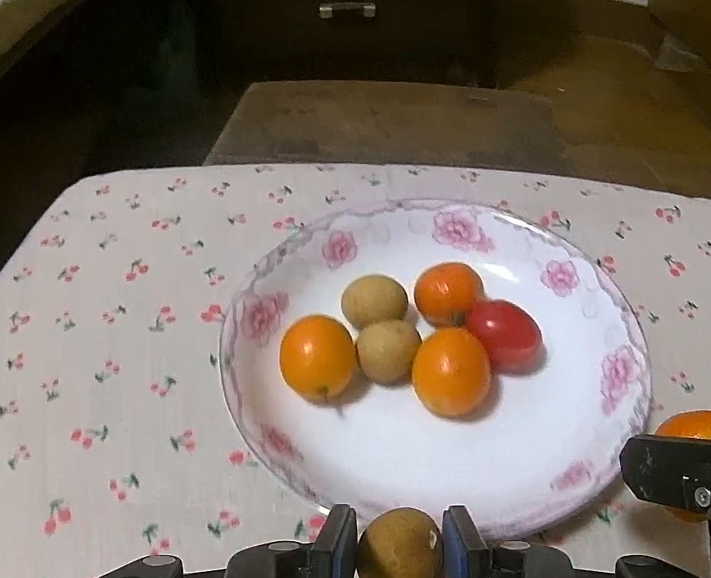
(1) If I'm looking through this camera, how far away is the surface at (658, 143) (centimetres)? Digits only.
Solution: 95.8
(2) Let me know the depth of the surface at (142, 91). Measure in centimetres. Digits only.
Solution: 78.1
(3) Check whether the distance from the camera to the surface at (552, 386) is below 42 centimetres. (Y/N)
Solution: Y
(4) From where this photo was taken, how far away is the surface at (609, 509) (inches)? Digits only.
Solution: 8.5
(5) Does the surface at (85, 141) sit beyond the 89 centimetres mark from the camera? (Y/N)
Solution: N
